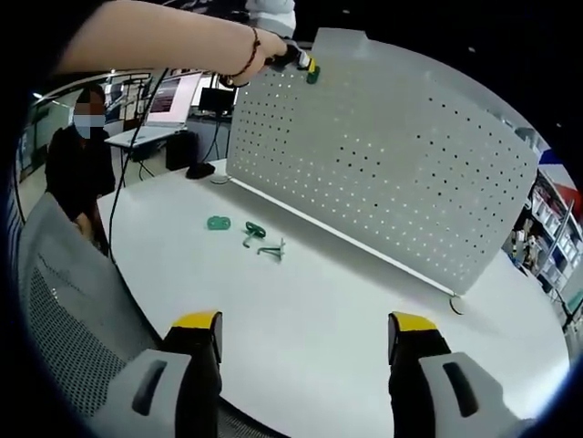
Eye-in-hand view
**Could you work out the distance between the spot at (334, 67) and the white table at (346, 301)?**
approx. 425 mm

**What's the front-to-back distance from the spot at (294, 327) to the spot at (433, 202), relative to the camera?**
approx. 76 mm

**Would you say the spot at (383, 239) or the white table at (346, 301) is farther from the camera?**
the spot at (383, 239)

